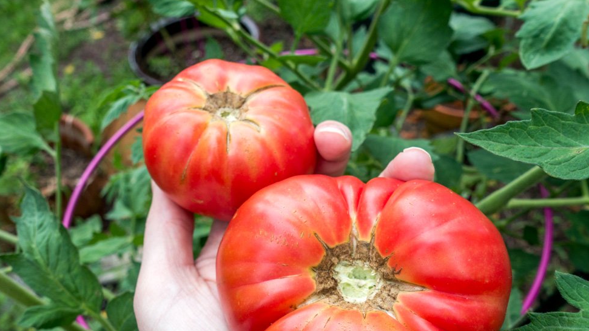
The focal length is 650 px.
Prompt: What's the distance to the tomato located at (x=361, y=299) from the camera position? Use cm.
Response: 25.3 cm.

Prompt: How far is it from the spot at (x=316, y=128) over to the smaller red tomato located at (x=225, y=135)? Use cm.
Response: 4.4 cm.

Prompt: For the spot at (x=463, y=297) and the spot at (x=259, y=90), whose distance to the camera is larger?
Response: The spot at (x=259, y=90).

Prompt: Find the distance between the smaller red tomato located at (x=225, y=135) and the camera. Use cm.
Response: 28.7 cm.

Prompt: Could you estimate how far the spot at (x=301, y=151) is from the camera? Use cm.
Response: 29.9 cm.

